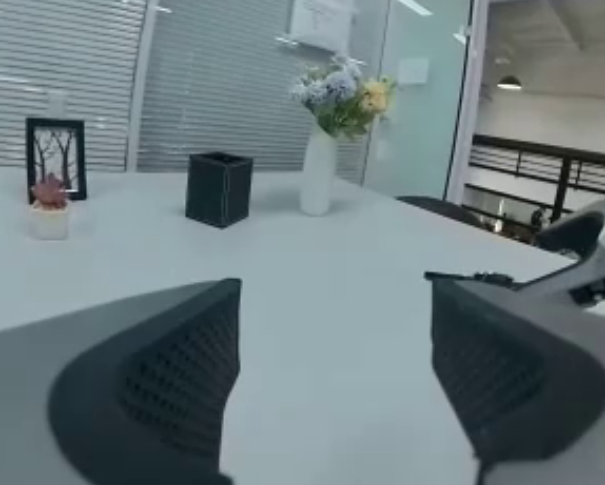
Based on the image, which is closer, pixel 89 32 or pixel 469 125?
pixel 89 32

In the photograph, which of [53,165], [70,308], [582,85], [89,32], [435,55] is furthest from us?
[582,85]

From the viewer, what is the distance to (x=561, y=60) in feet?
9.051

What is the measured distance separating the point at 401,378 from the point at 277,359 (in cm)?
11.3

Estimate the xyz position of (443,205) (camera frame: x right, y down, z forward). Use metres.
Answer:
(0.571, -0.128, 1.228)

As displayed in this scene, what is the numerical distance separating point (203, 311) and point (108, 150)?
106.7 cm

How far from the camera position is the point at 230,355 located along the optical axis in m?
0.108

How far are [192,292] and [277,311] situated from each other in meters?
0.291

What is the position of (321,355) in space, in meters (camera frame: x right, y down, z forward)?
(0.017, 0.109, 0.319)

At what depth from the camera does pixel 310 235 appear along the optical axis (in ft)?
1.958

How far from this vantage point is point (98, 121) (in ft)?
2.850

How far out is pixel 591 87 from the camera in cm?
262.2

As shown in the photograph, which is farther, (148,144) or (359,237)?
(148,144)

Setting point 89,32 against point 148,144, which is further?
point 148,144

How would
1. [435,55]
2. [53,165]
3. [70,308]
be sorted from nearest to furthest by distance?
1. [70,308]
2. [53,165]
3. [435,55]

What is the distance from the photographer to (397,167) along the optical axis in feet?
6.067

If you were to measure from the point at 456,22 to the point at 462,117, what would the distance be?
69.2cm

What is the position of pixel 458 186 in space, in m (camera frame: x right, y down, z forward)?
(1.167, -0.369, 2.212)

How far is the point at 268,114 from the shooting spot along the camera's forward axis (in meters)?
1.175

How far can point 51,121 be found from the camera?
490 mm

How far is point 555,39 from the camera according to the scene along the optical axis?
8.769 ft

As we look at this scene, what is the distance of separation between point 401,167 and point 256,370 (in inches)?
70.71

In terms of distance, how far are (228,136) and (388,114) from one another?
966 mm
